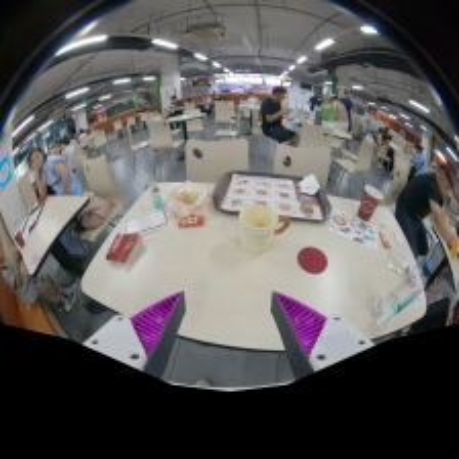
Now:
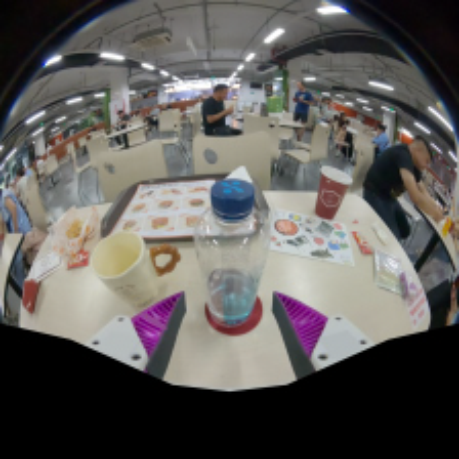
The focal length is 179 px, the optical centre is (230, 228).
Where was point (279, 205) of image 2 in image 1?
[336, 206]
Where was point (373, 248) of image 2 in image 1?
[391, 245]
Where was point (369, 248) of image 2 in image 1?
[388, 245]
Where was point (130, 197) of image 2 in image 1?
[228, 182]
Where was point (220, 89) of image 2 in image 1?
[277, 91]
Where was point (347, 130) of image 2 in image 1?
[389, 145]
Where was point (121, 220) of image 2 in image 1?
[227, 197]
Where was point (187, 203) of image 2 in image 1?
[278, 194]
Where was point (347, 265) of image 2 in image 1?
[373, 250]
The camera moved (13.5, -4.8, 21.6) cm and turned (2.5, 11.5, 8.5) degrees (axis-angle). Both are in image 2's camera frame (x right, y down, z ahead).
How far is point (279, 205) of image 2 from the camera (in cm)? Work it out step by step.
Match in image 1: (336, 206)
Lens distortion: too large to triangulate
Depth ≈ 46.0 cm
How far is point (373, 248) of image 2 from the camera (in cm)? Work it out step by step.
Match in image 1: (391, 245)
Lens distortion: too large to triangulate
Depth ≈ 34.0 cm
